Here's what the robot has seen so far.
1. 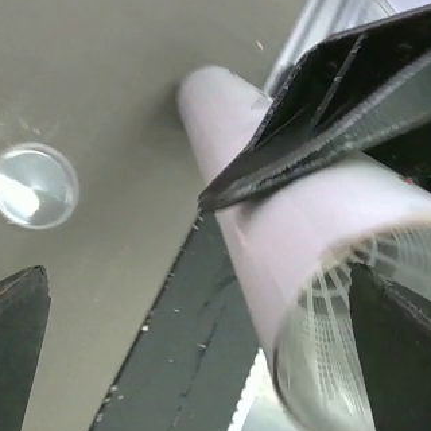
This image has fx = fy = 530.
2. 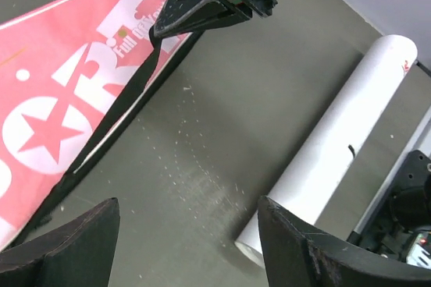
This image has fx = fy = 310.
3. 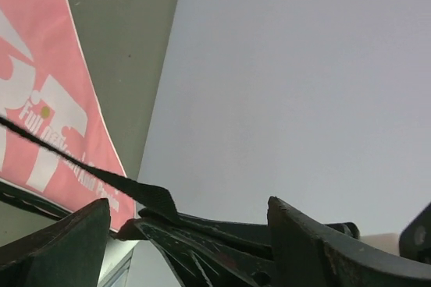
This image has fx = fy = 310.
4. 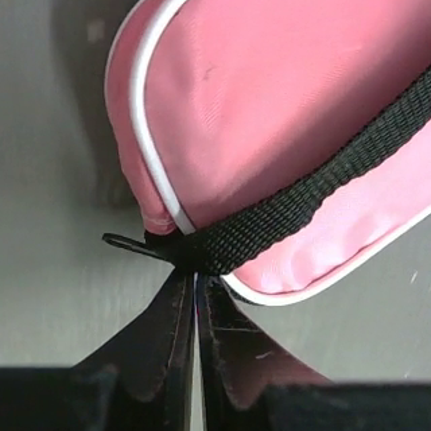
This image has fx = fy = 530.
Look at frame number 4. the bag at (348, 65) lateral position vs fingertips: 41mm to the right.
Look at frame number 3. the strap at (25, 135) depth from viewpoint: 265mm.
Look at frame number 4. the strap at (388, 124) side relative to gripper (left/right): Right.
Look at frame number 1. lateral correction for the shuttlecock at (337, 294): Right.
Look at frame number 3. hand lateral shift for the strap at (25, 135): 142mm to the left.
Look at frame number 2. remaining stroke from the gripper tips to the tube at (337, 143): 193mm.
